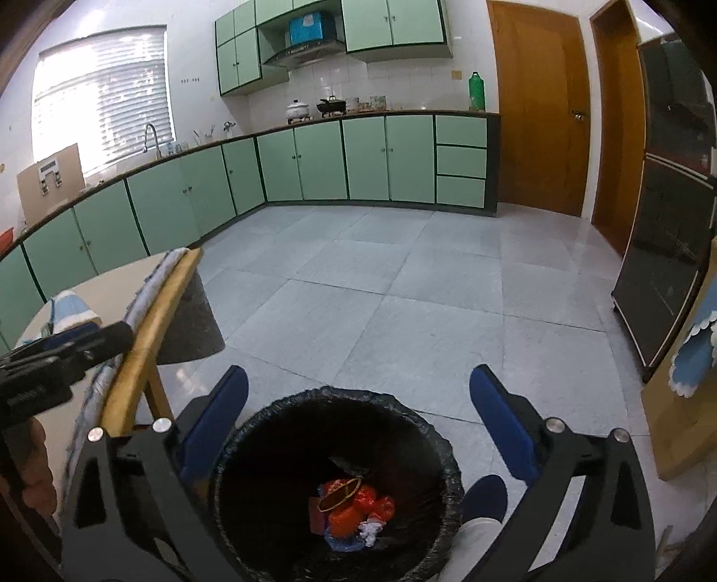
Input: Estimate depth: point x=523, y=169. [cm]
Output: 186.8 centimeters.
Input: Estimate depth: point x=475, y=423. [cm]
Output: 60.1 centimeters.
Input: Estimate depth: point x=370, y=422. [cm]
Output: 38.4 centimeters.
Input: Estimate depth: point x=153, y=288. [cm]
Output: 31.0 centimeters.
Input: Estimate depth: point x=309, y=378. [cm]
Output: 78.6 centimeters.
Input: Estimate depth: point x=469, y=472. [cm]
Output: 49.5 centimeters.
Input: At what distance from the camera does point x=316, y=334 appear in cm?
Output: 94.6 centimeters.
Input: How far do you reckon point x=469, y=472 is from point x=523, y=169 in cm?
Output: 230.0 centimeters.
